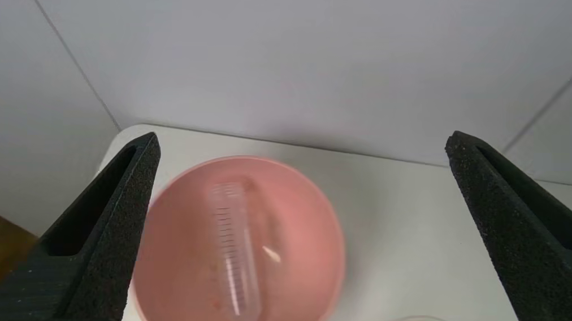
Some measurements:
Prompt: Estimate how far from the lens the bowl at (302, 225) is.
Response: Close to 30.4 cm.

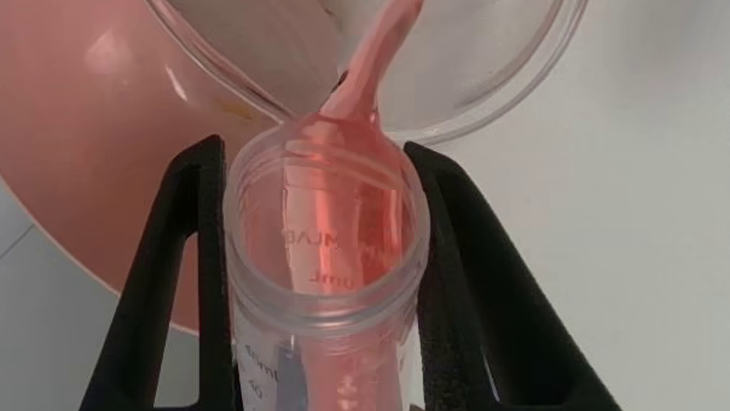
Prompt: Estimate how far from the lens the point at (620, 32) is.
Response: Close to 22.4 cm.

